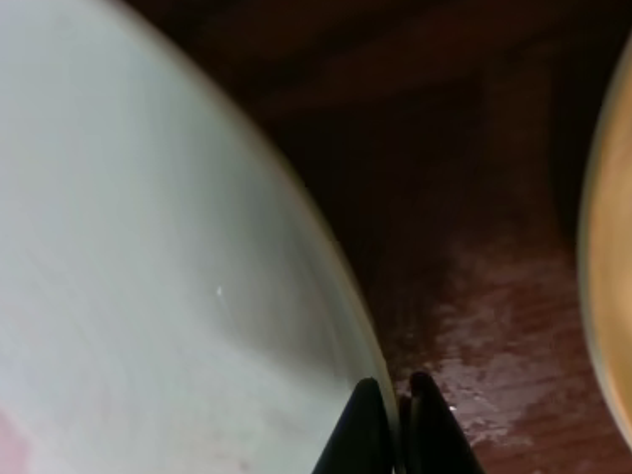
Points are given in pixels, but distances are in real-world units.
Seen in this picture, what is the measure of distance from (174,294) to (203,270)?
1.0 centimetres

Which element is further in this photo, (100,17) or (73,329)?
(73,329)

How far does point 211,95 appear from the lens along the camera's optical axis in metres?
0.127

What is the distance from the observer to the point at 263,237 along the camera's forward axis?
129 millimetres

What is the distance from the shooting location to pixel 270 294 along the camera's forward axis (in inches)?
5.16

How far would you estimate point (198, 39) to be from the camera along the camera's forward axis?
4.96 inches

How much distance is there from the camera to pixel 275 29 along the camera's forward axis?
123mm

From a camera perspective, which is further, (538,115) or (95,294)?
(95,294)

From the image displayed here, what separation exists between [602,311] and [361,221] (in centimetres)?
5.8

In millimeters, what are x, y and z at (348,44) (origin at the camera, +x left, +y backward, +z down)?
(-7, -121, -43)

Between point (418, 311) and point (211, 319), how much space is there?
50 mm

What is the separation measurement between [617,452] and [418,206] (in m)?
0.085

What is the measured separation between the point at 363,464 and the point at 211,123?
85 mm

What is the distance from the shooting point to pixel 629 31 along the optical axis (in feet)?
0.360

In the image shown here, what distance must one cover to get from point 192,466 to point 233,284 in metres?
0.053

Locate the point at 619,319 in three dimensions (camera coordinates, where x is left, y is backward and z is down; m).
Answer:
(-0.070, -0.119, 0.019)

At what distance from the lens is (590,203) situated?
0.106 meters

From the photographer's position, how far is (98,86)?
128 millimetres

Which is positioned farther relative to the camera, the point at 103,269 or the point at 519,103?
the point at 103,269

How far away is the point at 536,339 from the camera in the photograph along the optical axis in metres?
0.131

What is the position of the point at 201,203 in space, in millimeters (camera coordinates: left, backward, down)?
(26, -130, -8)
